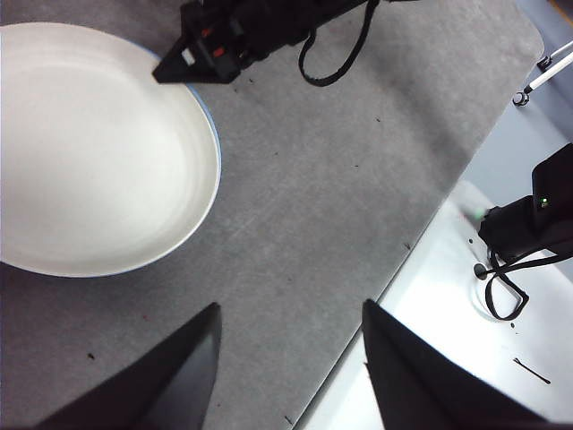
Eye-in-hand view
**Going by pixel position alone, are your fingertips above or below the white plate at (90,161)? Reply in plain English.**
In the 2D image, the fingertips are below the white plate at (90,161).

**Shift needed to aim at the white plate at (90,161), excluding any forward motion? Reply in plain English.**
Depth aside, aligning with the white plate at (90,161) needs a move of 15.3 cm left and 0.1 cm up.

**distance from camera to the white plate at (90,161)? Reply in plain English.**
From where the picture was taken, the white plate at (90,161) is about 30.8 cm away.

